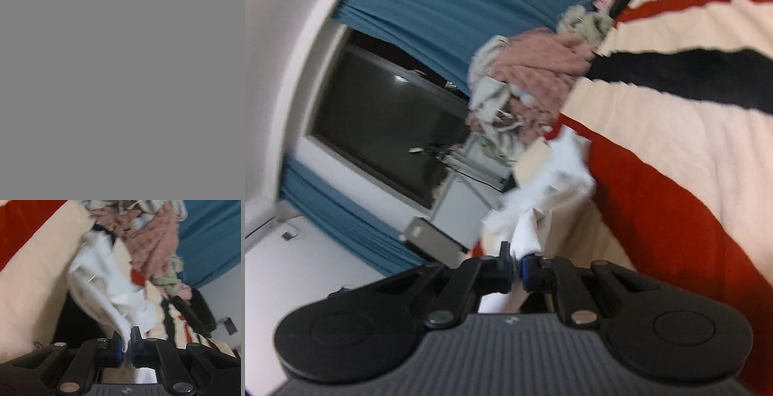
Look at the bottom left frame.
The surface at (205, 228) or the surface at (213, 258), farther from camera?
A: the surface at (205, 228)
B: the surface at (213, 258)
B
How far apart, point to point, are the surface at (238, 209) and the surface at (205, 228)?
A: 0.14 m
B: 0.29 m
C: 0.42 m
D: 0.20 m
C
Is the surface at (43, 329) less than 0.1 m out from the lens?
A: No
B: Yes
A
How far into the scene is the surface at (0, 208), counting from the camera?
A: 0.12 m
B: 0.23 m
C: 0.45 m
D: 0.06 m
B
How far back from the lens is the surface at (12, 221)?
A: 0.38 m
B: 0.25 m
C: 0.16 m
B
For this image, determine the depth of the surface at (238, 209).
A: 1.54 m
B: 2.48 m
A
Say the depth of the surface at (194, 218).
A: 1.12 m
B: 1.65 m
B
